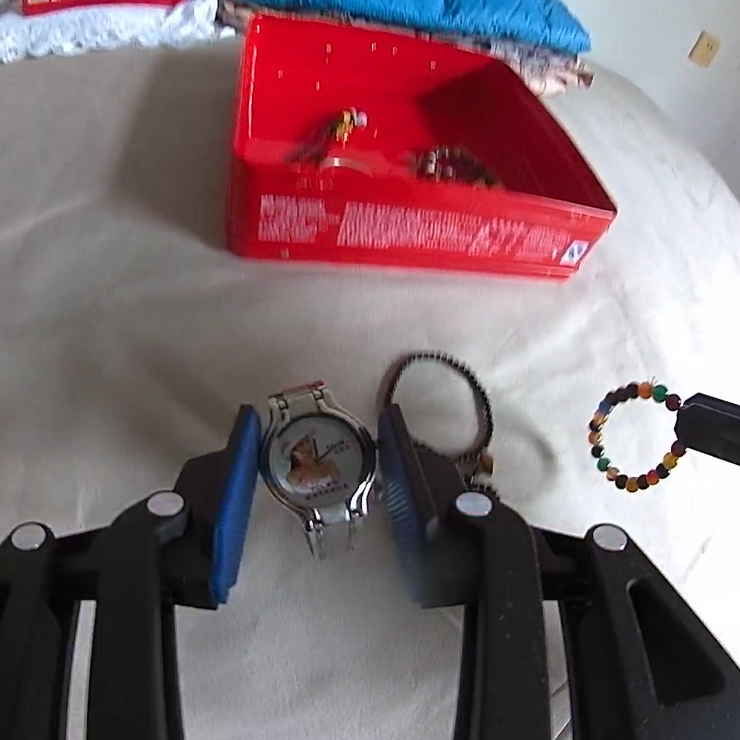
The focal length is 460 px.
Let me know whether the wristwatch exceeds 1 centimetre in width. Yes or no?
Yes
